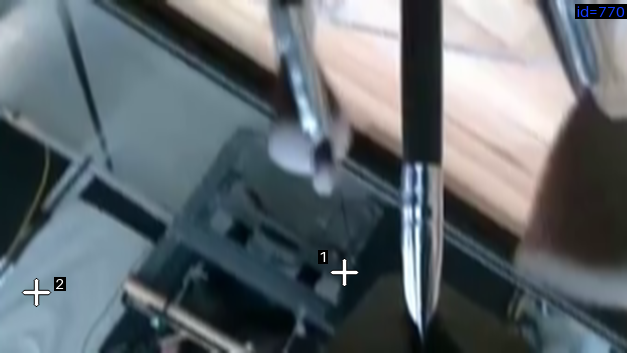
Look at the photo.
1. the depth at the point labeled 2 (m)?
4.42m
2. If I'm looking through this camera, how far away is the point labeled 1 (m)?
2.99m
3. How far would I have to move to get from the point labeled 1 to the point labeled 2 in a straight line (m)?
2.60m
